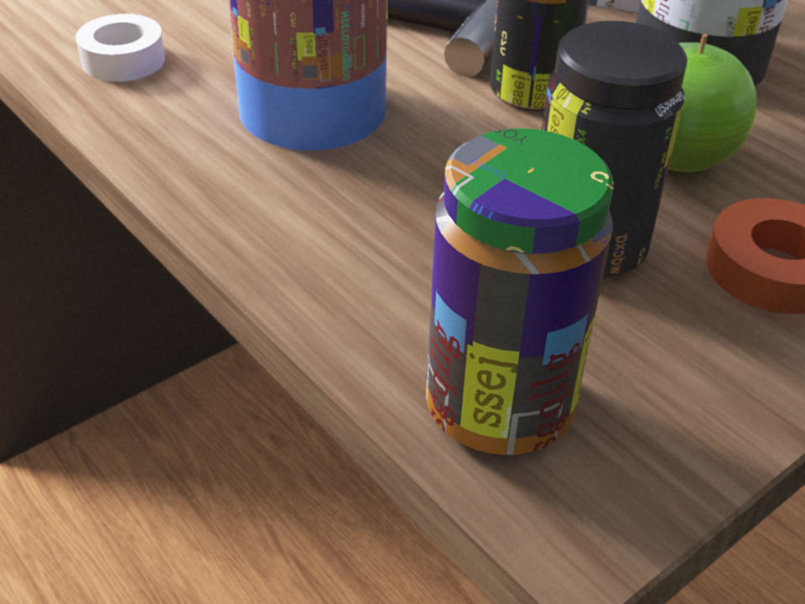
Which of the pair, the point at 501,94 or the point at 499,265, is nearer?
the point at 499,265

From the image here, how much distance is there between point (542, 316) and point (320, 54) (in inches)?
9.65

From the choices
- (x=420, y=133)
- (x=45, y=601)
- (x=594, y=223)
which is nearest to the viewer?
(x=594, y=223)

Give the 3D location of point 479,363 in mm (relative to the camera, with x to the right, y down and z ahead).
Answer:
(29, 23, 382)

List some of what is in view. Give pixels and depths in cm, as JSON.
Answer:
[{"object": "jar", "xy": [621, 119], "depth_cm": 43.8}]

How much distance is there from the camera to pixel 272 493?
148.5 centimetres

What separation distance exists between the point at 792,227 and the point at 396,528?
1.02 m

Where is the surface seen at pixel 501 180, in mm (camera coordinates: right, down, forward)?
(34, -42, 353)

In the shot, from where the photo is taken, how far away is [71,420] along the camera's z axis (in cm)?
156.1

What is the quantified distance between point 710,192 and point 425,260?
0.557 ft

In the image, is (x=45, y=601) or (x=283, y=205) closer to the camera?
(x=283, y=205)

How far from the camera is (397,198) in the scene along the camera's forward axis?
0.55m

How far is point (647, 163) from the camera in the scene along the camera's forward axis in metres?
0.46

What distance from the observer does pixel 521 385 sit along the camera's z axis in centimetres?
38.5

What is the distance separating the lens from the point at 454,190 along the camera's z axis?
1.150ft

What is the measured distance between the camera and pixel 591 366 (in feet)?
1.51

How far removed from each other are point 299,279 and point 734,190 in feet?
0.81

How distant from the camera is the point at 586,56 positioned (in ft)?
1.45
